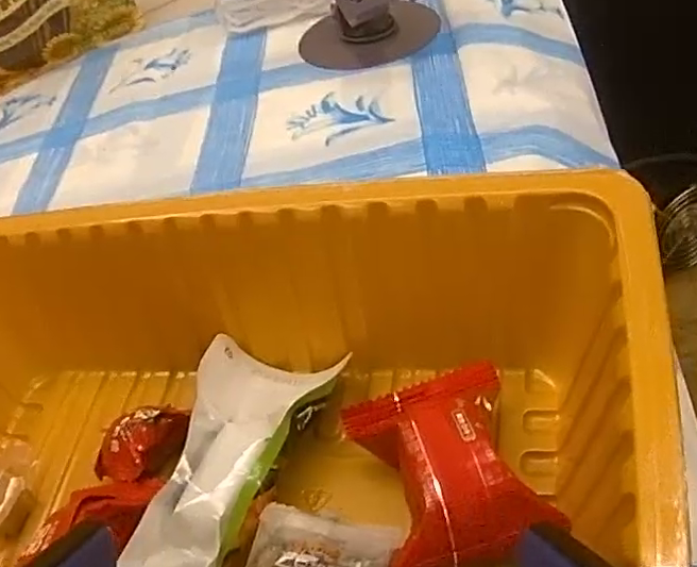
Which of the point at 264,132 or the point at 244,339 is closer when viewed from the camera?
the point at 244,339

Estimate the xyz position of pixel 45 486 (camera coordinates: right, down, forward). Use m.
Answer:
(-0.116, 0.076, 0.281)

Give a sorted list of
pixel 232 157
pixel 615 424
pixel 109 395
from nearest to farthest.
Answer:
pixel 615 424 → pixel 109 395 → pixel 232 157

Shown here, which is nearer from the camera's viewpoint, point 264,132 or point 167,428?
point 167,428

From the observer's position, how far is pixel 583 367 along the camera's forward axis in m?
0.237

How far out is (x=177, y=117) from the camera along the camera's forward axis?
1.503 feet

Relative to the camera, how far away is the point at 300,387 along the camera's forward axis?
0.863 ft

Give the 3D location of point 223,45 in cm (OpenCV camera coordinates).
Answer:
(-8.2, -16.0, 51.3)

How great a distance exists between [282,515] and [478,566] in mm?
60

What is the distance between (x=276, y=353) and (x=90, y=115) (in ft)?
0.912

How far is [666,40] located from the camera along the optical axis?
2.923 ft

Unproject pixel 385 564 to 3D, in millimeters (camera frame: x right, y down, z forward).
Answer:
(11, 77, 211)

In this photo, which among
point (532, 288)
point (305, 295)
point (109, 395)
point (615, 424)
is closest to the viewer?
point (615, 424)

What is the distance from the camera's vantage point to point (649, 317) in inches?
7.73

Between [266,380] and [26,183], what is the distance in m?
0.260

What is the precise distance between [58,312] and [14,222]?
0.133 feet

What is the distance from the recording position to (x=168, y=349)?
30.3 centimetres

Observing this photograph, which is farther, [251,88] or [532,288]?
[251,88]

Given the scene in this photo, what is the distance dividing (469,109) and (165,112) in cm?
18.7

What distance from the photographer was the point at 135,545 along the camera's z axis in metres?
0.227

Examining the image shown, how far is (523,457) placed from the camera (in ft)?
0.813

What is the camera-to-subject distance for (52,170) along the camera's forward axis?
1.476 feet

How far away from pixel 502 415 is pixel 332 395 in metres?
0.061
